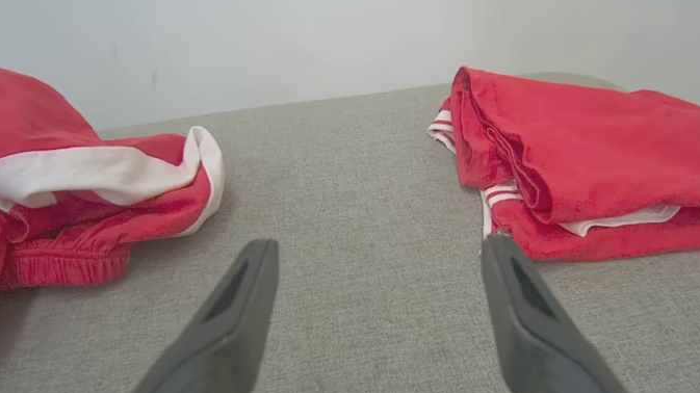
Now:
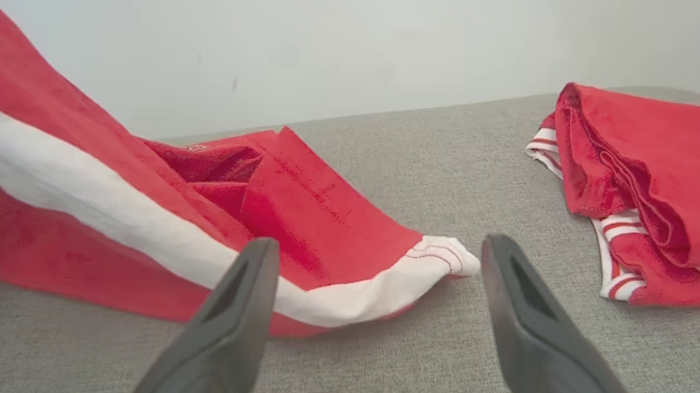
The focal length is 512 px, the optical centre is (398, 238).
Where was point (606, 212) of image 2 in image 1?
[491, 182]
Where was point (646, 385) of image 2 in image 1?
hidden
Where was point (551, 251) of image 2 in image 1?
[441, 219]
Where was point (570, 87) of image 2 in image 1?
[462, 71]
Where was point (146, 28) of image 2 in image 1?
[57, 22]
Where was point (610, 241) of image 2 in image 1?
[491, 207]
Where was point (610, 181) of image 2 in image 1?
[493, 154]
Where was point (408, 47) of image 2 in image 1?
[327, 38]
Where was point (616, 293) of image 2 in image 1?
hidden
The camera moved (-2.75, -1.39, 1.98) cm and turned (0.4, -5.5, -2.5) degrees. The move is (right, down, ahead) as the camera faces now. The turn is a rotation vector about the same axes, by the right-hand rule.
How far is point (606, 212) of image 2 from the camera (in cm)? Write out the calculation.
Match in image 1: (491, 182)
Lens distortion: small
With the camera's turn undone = (491, 182) rotated by (-0.4, 5.5, 2.5) degrees = (545, 190)
Shift in x = 545 - 606 = -61 px
Pixels from centre = 545 - 398 = 147 px
Depth = (focal length · move right - pixels from centre · move ahead) / shift = (512 · (-2.75) - 147 · 1.98) / (-61) = (-1408 - 291.06) / (-61) = -1699.06 / (-61) = 27.9 cm
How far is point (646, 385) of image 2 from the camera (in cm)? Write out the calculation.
Match in image 1: hidden, so can't triangulate
Depth ≈ 20.1 cm
